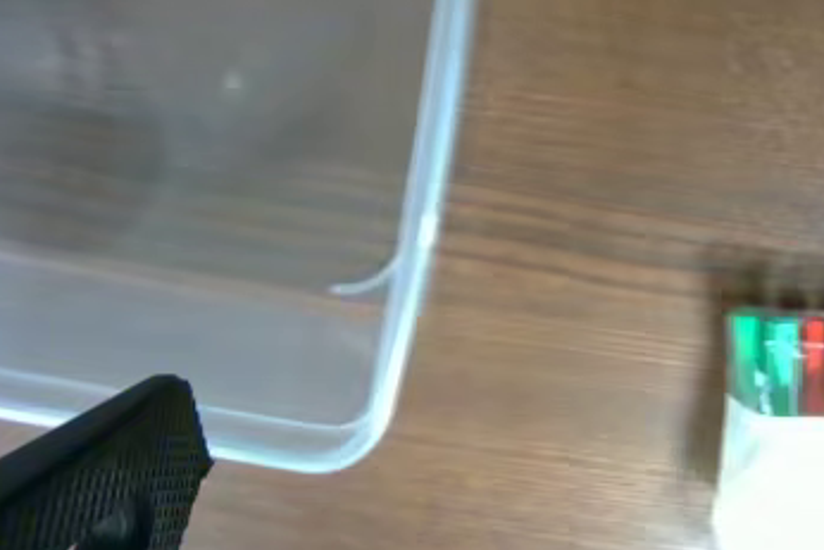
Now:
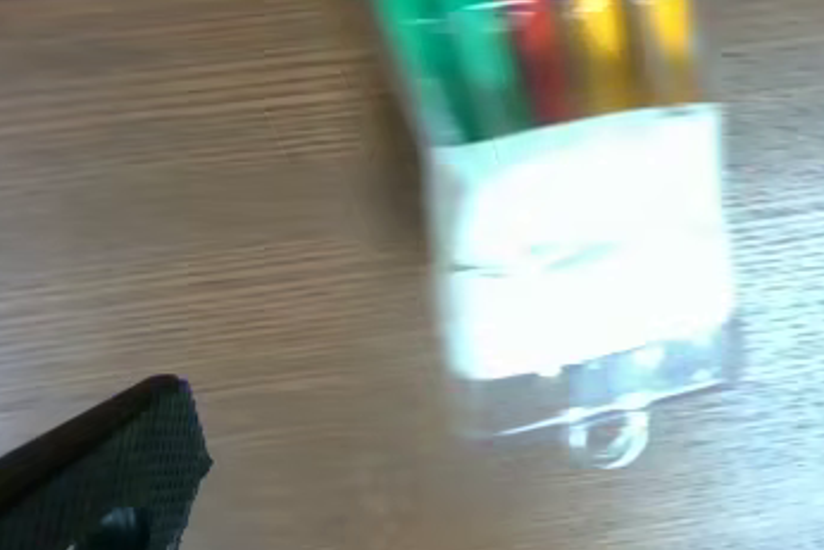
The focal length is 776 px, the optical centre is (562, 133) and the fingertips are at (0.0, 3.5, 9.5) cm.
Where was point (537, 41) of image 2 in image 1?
[814, 366]
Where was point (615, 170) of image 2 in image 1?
out of view
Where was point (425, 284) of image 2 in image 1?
[702, 496]
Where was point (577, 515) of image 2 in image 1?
out of view
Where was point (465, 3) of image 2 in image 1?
[781, 336]
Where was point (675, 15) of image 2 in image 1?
out of view
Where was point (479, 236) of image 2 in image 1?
[755, 473]
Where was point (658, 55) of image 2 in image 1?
out of view
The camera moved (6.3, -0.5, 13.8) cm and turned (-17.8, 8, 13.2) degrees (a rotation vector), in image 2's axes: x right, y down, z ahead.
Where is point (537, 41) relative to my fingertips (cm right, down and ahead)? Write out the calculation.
In image 1: (814, 366)
Lens distortion: small
Without the rotation = (814, 366) rotated by (17.8, -8, -13.2) degrees = (709, 69)
Shift in x = 709 − 537 = 172 px
Pixels from centre = 709 − 562 = 147 px
Depth = (focal length × move right − pixels from centre × move ahead) ÷ shift = (776 × 6.3 − 147 × 13.8) ÷ 172 = (4888.8 − 2028.6) ÷ 172 = 2860.2 ÷ 172 = 16.6 cm
Right of the camera = (x − centre x) × depth ÷ focal length = (537 − 562) × 16.6 ÷ 776 = -0.5 cm
Down from the camera = (y − centre y) × depth ÷ focal length = (41 − 133) × 16.6 ÷ 776 = -2.0 cm
Offset = (right, down, depth) − fingertips = (-0.5, -2.0, 16.6) − (0.0, 3.5, 9.5) = (-0.5, -5.5, 7.1) cm
Would closing now pinch that exact spot? no
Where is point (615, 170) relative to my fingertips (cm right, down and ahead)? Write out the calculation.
In image 1: out of view, so can't triangulate
Depth ≈ 15.5 cm
Right of the camera = (x − centre x) × depth ÷ focal length = (615 − 562) × 15.5 ÷ 776 = 1.1 cm
Down from the camera = (y − centre y) × depth ÷ focal length = (170 − 133) × 15.5 ÷ 776 = 0.7 cm
Offset = (right, down, depth) − fingertips = (1.1, 0.7, 15.5) − (0.0, 3.5, 9.5) = (1.1, -2.8, 6.0) cm
Would closing now pinch that exact spot? no
